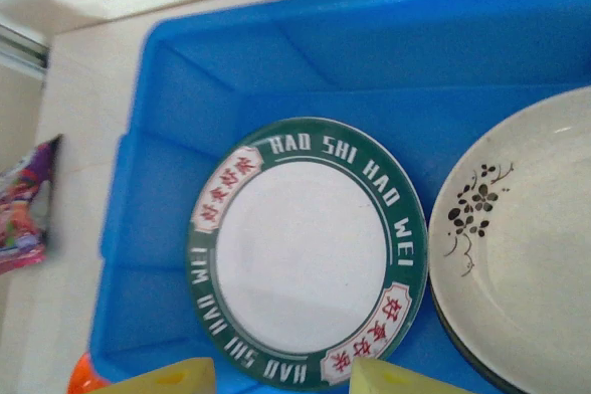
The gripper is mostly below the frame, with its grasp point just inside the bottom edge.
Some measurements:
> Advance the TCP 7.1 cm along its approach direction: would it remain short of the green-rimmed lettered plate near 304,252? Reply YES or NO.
YES
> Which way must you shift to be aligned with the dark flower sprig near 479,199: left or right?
right
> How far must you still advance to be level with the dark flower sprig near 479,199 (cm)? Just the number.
13.5
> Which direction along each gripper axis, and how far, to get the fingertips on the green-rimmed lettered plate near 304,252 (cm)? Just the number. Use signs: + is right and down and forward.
1.5, 5.8, 16.5
